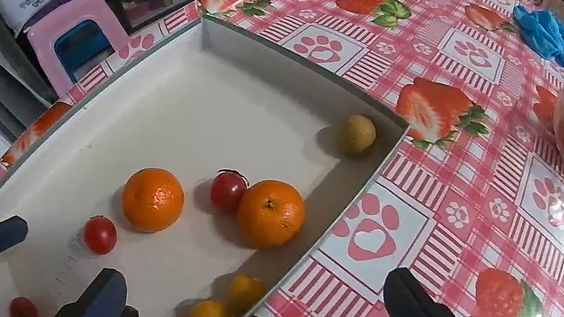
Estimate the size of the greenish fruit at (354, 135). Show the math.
Actual size ≈ 2.4 cm
Opposite edges: (342, 123), (369, 149)
Apparent size = √((369 − 342)² + (149 − 123)²) = 37 px
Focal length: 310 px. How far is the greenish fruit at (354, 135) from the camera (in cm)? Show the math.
Depth = focal length × actual size ÷ apparent size = 310 × 2.4 ÷ 37 = 20.1 cm
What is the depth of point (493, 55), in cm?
24.2
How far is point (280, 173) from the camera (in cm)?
20.2
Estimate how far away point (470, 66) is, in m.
0.23
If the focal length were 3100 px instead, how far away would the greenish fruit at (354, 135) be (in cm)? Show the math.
Depth = focal length × actual size ÷ apparent size = 3100 × 2.4 ÷ 37 = 201.1 cm
